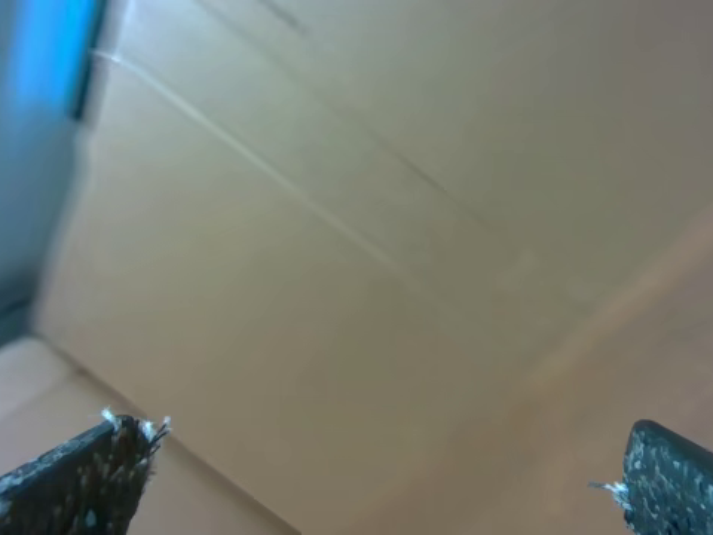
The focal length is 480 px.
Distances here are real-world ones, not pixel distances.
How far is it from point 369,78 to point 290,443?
680 millimetres

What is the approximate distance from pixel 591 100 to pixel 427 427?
54.9cm

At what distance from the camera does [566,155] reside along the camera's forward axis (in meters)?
0.540

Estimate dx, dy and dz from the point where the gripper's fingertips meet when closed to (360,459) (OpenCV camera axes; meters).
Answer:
(0.001, 0.317, 0.788)

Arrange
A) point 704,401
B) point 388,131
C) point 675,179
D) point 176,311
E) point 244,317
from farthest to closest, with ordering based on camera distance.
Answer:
point 176,311 → point 244,317 → point 388,131 → point 675,179 → point 704,401

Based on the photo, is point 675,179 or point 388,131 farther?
point 388,131

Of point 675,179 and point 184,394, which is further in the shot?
point 184,394

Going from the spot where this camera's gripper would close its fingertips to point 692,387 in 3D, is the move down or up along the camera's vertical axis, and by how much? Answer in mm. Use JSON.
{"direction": "down", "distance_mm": 60}

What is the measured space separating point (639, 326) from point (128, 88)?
2.429 ft

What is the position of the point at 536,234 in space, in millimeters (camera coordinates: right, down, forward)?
(228, -42, 592)

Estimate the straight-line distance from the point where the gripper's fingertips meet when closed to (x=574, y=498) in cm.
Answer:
38.9

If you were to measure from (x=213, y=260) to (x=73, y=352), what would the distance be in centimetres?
48.8

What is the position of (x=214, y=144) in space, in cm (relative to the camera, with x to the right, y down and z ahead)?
(-20.3, -17.7, 70.9)

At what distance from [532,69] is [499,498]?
46.7cm

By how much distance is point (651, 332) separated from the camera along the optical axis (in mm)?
445

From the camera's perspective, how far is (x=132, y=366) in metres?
1.009

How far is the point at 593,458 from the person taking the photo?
40.9 centimetres

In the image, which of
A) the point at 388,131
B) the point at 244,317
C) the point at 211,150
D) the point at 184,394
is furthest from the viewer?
the point at 184,394

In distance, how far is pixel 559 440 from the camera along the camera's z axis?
18.53 inches

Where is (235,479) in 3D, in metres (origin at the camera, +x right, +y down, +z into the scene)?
(-0.256, 0.452, 1.050)

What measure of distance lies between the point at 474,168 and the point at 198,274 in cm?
49.6

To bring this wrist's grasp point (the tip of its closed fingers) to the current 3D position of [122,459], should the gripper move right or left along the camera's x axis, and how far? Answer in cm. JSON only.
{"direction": "left", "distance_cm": 4.8}

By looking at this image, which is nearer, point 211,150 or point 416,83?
point 416,83

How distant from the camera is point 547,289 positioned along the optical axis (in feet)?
2.022

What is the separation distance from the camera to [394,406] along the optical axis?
0.797m

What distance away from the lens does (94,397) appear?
1.110 metres

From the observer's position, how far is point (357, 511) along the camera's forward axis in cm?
90.5
